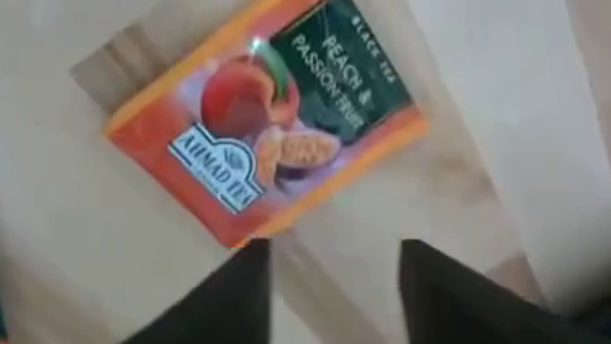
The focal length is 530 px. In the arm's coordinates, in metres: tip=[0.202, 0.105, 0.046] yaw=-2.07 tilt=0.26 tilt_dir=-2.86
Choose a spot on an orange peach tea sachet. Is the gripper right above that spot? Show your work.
Orange peach tea sachet: pixel (269, 102)
Spot straight below the gripper: (284, 125)
Offset right in the image ≈ -0.004 m
Offset up in the image ≈ 0.008 m
Image right, in the arm's axes = (cos(yaw), sin(yaw)) = (cos(-2.07), sin(-2.07)) = (-0.479, -0.878)
Image up, in the arm's axes = (-sin(yaw), cos(yaw)) = (0.878, -0.479)
Move = offset right × image right + offset up × image up = -0.004 × (-0.479, -0.878) + 0.008 × (0.878, -0.479) = (0.009, 0.000) m
Goal = tip + move = (0.202, 0.105) + (0.009, 0.000) = (0.211, 0.105) m
Distance to move = √(0.009² + 0.000²) = 0.009 m
Lined up (within 0.02 m)? 0.009 < 0.02, so yes
